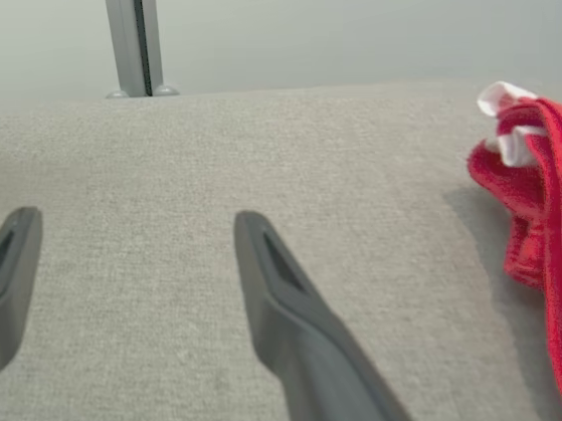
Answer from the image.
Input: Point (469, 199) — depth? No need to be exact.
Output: approx. 28 cm
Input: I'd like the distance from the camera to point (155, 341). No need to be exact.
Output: approx. 19 cm
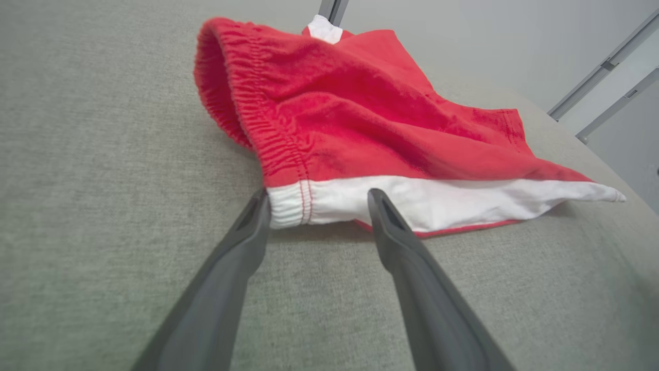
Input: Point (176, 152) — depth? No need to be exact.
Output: approx. 13 cm
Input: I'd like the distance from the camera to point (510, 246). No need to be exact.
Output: approx. 18 cm
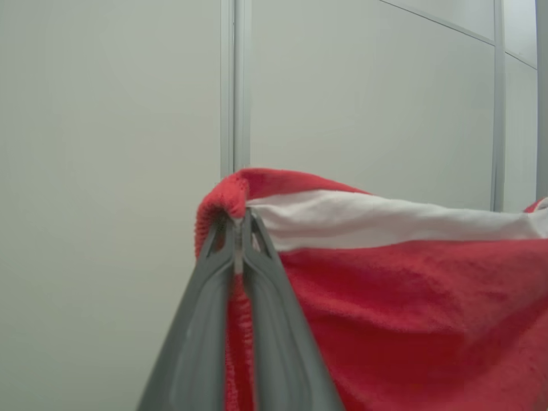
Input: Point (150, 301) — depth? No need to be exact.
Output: approx. 52 cm
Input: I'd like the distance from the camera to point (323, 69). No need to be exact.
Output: approx. 69 cm
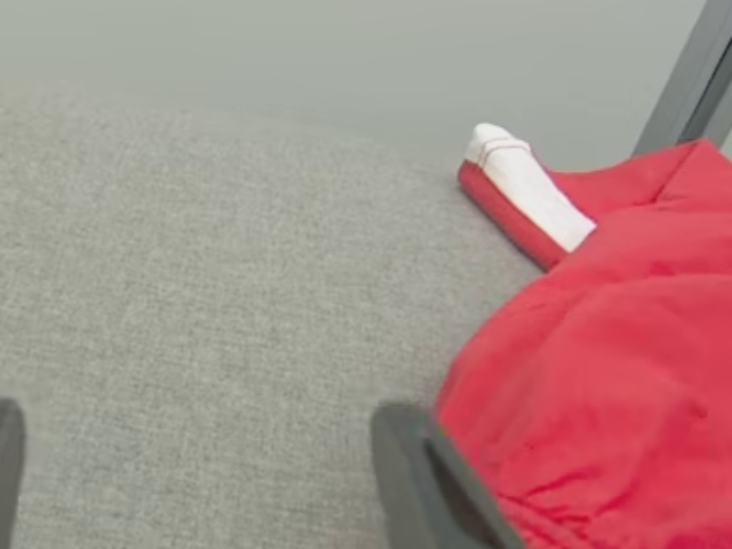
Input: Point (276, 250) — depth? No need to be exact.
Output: approx. 30 cm
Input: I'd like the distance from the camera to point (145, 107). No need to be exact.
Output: approx. 39 cm
